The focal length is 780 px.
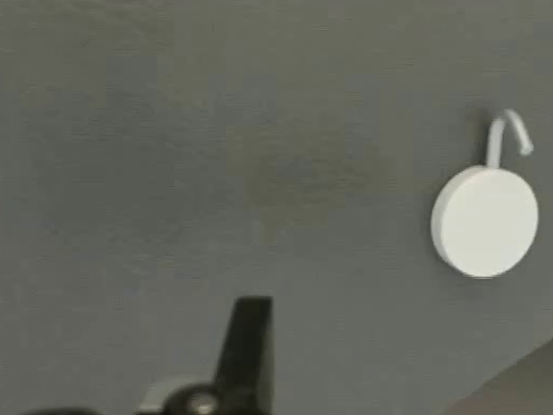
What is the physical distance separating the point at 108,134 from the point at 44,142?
0.050 ft

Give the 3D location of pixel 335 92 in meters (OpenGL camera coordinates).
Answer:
(0.016, 0.031, -0.214)

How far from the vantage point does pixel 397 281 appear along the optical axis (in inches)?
9.15

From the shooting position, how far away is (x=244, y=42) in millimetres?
204

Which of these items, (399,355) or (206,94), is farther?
(399,355)

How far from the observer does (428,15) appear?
0.711 feet

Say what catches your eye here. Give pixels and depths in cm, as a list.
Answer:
- white round hook (485, 221): 22.9 cm
- grey panel (125, 119): 20.0 cm

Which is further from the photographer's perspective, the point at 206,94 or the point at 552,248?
the point at 552,248

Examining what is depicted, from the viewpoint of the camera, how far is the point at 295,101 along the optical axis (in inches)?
8.31

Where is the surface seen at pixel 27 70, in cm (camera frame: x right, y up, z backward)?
(-5.8, 3.2, -19.1)

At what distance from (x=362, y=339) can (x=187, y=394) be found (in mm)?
124

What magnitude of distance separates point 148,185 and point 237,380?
91 millimetres

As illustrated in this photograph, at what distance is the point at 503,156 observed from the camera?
0.765 feet

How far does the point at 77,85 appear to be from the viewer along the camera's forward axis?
0.194 meters

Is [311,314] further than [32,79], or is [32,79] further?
[311,314]

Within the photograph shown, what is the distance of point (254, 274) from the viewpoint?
21.9 centimetres

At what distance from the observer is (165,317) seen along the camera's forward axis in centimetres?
21.4

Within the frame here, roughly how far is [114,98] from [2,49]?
2.7cm
